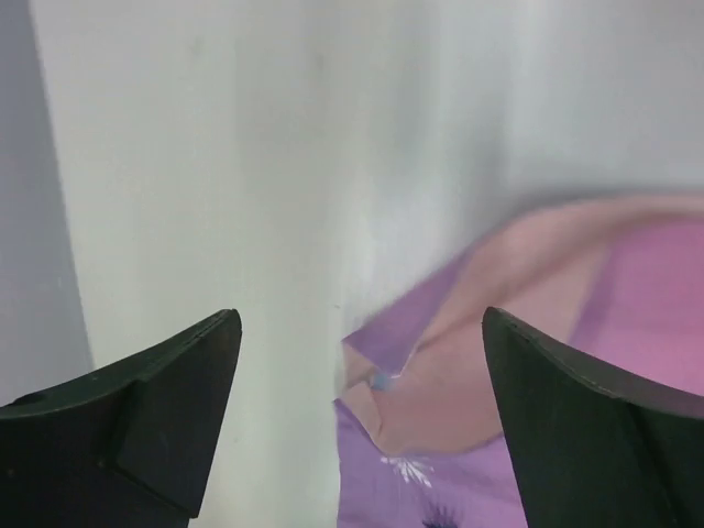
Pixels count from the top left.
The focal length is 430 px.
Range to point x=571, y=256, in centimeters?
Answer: 21.1
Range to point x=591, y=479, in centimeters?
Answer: 8.0
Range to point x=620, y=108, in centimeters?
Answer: 18.8
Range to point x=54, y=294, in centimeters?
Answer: 43.0
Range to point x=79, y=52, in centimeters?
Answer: 32.0
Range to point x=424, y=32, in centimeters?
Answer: 21.4
